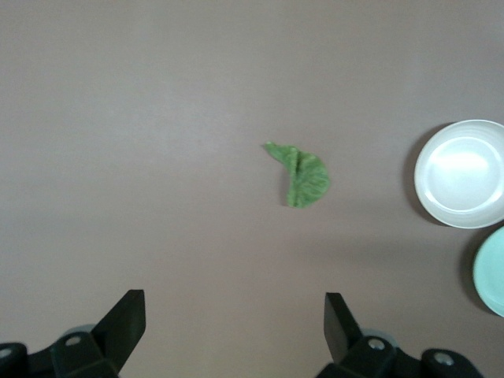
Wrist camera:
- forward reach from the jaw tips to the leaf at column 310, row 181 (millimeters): 430
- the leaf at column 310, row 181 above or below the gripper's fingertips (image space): above
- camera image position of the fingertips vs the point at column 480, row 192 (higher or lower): lower
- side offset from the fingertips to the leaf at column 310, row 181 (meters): 0.12 right
